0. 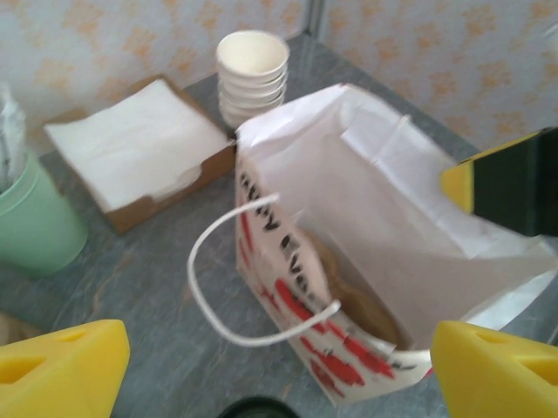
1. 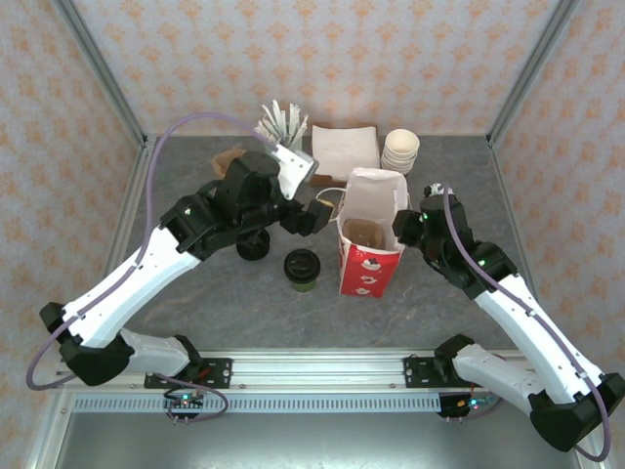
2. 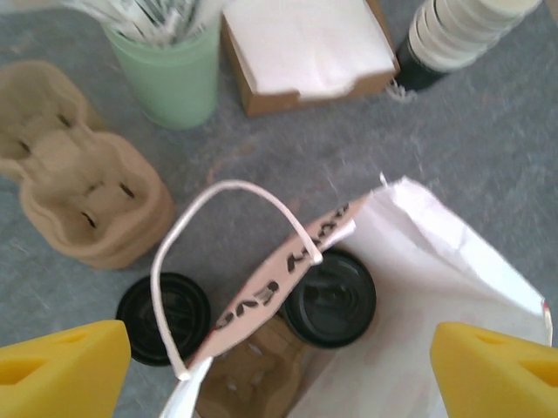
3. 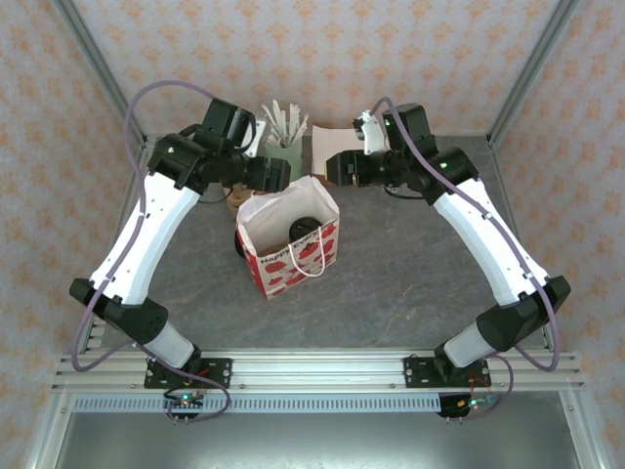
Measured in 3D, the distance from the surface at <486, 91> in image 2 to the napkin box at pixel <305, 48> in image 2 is 12.3 in.
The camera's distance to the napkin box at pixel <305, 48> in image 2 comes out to 17.4 in.
